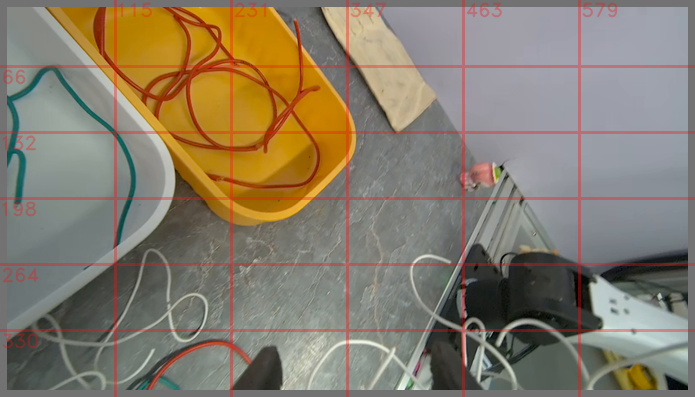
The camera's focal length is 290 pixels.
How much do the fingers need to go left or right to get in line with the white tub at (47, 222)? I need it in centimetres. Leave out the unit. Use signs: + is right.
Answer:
-20.7
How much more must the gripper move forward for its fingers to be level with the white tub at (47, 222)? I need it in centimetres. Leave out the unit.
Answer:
11.1
